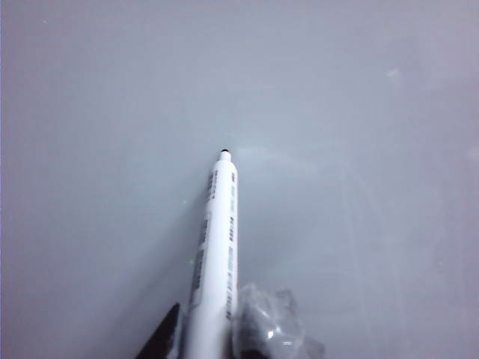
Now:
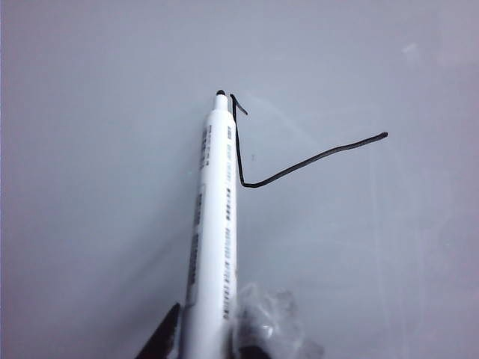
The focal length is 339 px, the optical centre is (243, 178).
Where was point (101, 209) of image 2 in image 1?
[100, 248]
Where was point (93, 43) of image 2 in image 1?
[91, 96]
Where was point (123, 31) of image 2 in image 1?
[118, 84]
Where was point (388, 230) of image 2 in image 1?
[369, 255]
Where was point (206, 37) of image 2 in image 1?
[193, 87]
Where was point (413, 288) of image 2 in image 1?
[397, 309]
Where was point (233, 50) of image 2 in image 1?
[217, 98]
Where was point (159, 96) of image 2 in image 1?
[152, 140]
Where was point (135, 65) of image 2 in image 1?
[130, 114]
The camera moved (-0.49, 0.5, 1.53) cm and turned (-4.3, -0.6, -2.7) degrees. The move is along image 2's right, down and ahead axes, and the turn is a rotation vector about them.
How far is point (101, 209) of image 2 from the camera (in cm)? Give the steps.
Same point in image 1: (100, 248)
Lens distortion: small
Corrected for the turn = (100, 248) rotated by (4.3, 0.6, 2.7) degrees = (103, 215)
Shift in y = 215 - 209 = 6 px, too small to triangulate
Estimated depth: about 22.0 cm
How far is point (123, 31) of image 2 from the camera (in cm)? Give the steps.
Same point in image 1: (118, 84)
Lens distortion: small
Corrected for the turn = (118, 84) rotated by (4.3, 0.6, 2.7) degrees = (124, 50)
Shift in y = 50 - 31 = 19 px
Pixels from centre = 50 - 178 = -128 px
Depth = (focal length * move down - pixels from centre * move ahead) / shift = (339 * 0.5 - (-128) * 1.53) / 19 = (169.5 - (-195.84)) / 19 = 365.34 / 19 = 19.2 cm
